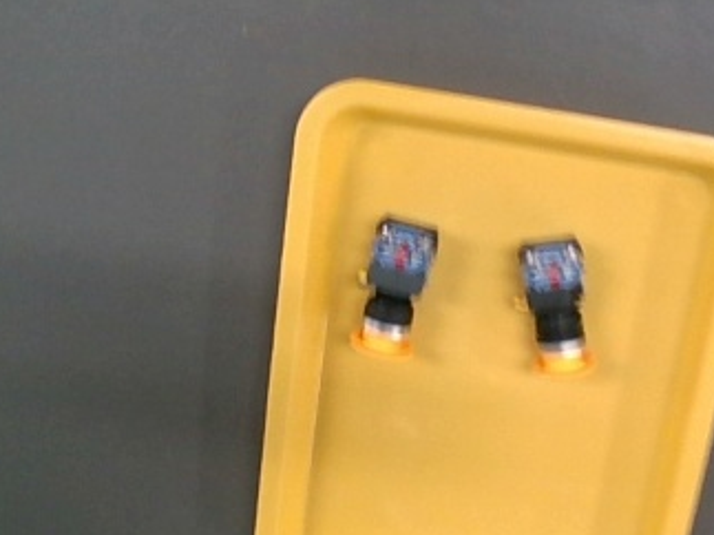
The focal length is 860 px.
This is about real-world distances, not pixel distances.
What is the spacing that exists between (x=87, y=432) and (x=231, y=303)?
0.134 meters

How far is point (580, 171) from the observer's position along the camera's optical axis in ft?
1.620

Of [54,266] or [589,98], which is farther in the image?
[54,266]

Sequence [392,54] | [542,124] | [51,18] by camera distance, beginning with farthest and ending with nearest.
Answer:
[51,18] > [392,54] > [542,124]

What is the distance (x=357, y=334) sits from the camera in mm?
520

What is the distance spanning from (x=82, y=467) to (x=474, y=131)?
340 mm

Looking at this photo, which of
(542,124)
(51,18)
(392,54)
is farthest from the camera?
(51,18)

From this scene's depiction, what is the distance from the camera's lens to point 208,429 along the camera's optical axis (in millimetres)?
572

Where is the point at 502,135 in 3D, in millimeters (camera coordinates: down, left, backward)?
(-77, -86, -495)

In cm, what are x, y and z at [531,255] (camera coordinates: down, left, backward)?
(-0.7, -10.0, -48.2)

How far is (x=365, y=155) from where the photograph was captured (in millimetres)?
514

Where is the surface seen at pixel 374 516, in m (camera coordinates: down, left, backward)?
(0.163, -0.012, -0.560)

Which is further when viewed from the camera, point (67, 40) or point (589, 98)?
point (67, 40)

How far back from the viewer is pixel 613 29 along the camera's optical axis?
478mm

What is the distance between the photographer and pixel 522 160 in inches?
19.61

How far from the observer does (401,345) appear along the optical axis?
511mm

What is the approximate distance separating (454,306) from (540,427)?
9.6cm

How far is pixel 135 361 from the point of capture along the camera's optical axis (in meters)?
0.571

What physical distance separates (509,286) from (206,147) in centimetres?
20.1

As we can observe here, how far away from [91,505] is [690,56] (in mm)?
478

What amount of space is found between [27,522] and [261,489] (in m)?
0.176

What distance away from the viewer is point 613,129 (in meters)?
0.460
